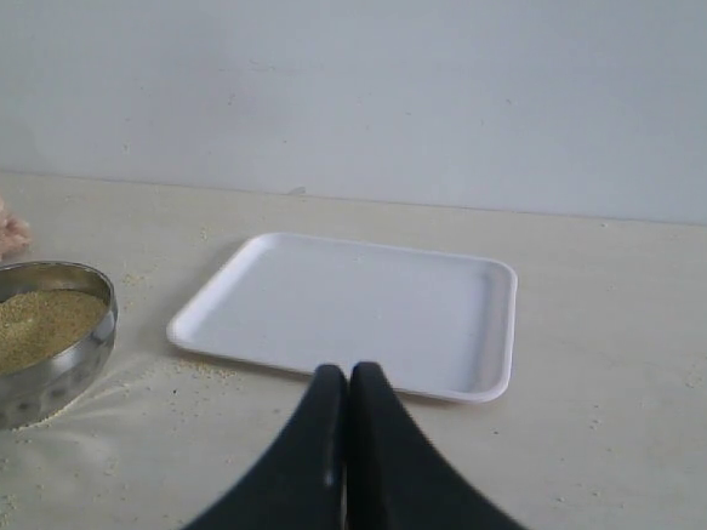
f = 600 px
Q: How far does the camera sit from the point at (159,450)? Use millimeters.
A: 381 mm
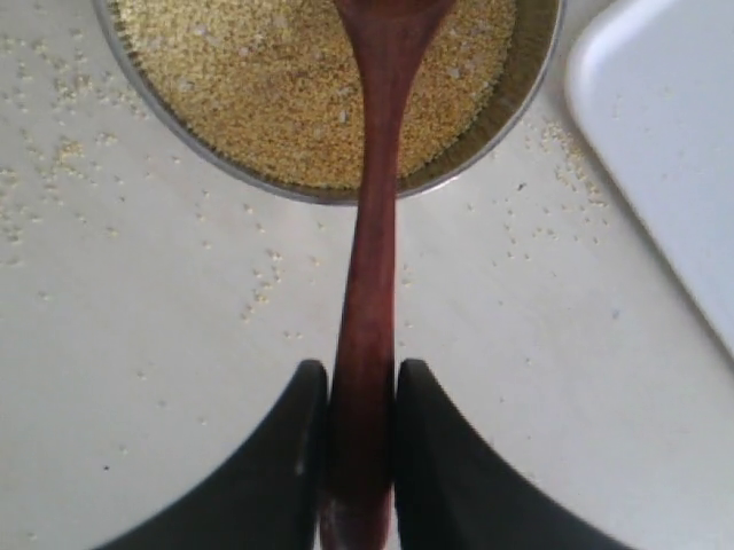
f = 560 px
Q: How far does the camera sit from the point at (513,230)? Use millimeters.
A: 253 mm
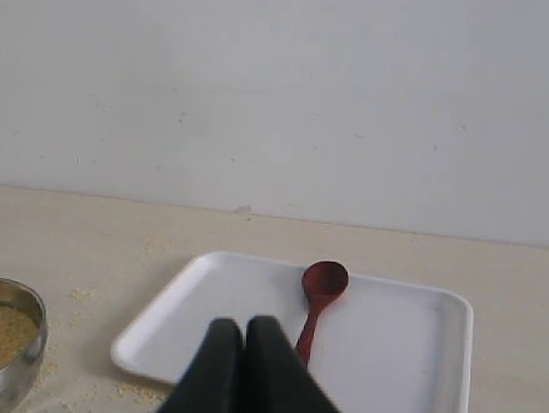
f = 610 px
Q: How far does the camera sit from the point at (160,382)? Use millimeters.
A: 460 mm
